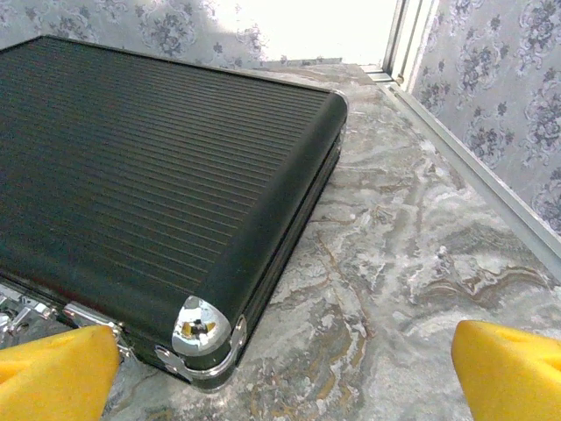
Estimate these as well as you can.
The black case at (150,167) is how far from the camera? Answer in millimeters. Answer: Roughly 178 millimeters
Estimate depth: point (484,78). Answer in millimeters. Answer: Roughly 366 millimeters
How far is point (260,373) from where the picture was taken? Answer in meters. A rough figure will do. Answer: Roughly 0.17 meters
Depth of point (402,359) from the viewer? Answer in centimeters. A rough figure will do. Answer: Roughly 17 centimeters
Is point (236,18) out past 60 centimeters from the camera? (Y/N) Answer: N
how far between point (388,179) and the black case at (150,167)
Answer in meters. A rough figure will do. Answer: Roughly 0.19 meters
